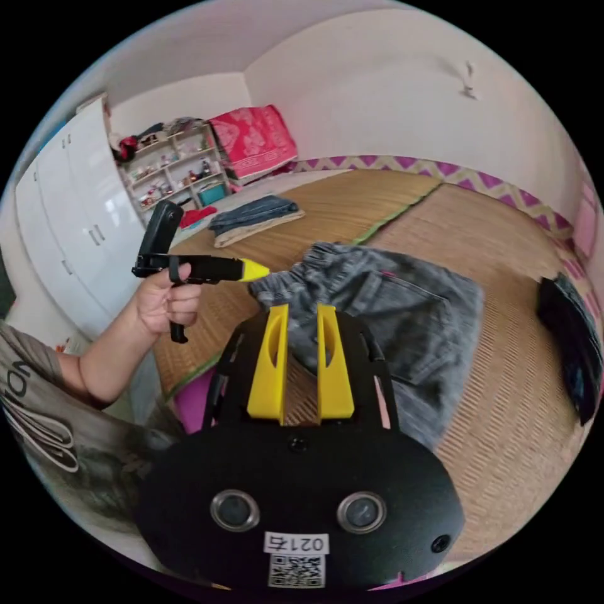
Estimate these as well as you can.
What's the as-the-crow-flies distance from the surface at (177, 190) to the surface at (177, 373)? In m, please. Answer: About 3.16 meters
Roughly how far is the surface at (165, 380) from the surface at (385, 187) in the actual scene? In m, please. Answer: About 1.85 meters
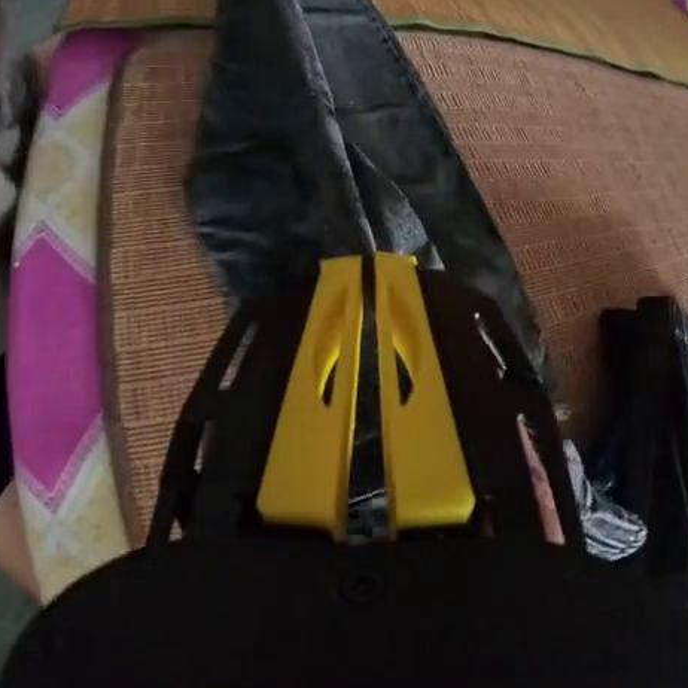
What's the as-the-crow-flies distance from the surface at (361, 94) to the surface at (163, 420)? In m, please. Answer: About 0.59 meters
Roughly how far is the surface at (554, 14) from the surface at (521, 143) in the actual scene? In m, please. Answer: About 0.70 meters
